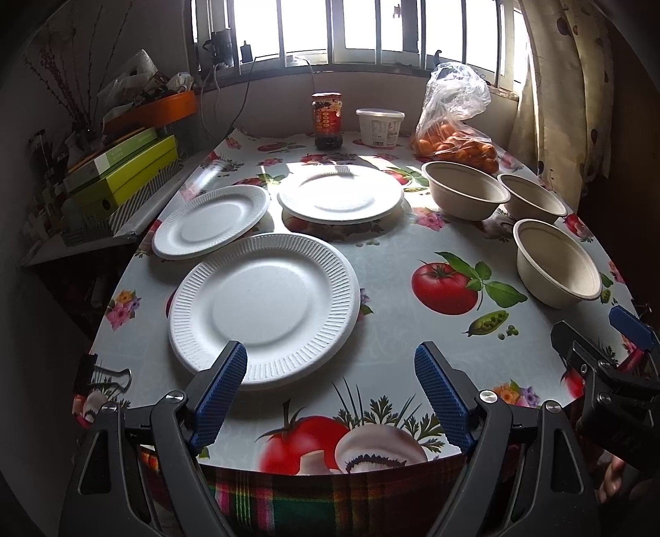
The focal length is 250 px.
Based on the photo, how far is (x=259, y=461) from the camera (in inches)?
4.98

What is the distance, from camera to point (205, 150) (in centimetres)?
67.1

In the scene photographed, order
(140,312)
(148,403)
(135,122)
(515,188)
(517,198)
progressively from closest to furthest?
(148,403), (140,312), (517,198), (515,188), (135,122)

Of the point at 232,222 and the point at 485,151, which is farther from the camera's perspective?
the point at 485,151

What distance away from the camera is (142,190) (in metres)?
0.421

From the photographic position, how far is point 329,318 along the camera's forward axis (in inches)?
7.95

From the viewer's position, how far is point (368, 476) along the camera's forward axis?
0.119m

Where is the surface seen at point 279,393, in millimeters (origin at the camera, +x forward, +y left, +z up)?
(165, 35, -82)

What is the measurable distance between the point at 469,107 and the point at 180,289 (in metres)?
0.583

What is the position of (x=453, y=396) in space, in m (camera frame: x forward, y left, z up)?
(0.072, -0.043, -0.040)

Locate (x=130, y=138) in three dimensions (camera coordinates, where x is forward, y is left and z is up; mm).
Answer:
(384, 456, 322)

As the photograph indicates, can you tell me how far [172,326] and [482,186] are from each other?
436 millimetres

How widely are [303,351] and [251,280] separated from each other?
0.333ft

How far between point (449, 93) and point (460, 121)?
0.079 metres

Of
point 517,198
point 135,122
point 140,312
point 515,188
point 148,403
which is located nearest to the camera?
point 148,403

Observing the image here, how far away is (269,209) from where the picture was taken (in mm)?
345

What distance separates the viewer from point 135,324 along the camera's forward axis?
20.9 cm

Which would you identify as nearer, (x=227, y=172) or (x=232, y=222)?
(x=232, y=222)

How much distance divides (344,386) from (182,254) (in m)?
0.223

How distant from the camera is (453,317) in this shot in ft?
0.662

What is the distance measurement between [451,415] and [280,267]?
214mm

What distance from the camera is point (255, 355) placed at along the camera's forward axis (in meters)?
0.184
